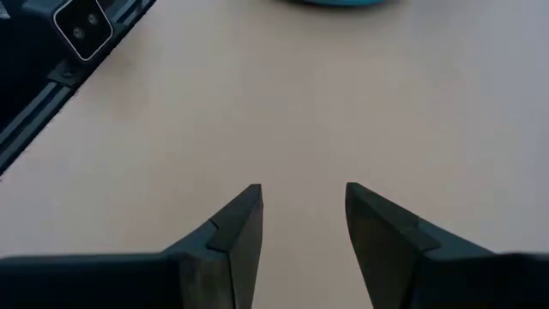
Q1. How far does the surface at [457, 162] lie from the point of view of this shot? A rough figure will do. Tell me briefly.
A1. Somewhere near 24 cm.

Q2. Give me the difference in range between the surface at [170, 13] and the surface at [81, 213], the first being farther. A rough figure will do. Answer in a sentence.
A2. The gap is 9 cm.

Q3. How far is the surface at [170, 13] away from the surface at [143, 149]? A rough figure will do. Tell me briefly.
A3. Best guess: 15 cm.

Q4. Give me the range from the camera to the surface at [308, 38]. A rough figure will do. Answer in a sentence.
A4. It's roughly 28 cm from the lens.

